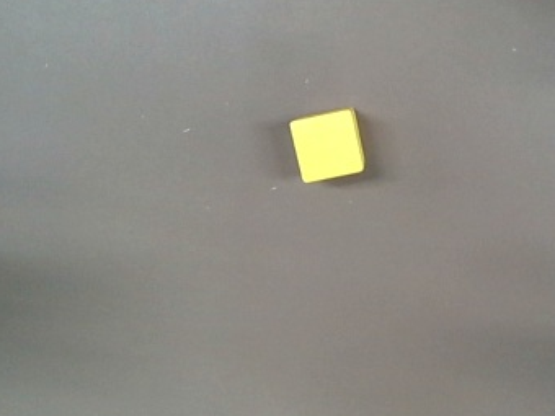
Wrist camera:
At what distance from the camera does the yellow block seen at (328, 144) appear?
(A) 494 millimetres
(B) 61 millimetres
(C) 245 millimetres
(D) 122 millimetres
A
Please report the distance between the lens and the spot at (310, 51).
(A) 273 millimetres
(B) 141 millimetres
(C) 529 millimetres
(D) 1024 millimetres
C
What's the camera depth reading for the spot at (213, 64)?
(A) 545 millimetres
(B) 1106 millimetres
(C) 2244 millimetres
A
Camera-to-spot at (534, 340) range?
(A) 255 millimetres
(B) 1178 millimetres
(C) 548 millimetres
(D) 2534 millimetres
C
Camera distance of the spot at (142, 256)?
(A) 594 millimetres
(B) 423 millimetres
A
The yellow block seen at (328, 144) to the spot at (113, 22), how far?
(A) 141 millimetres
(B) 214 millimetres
B
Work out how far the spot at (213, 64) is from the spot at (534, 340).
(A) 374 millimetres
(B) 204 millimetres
A
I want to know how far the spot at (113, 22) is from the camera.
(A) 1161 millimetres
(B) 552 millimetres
B
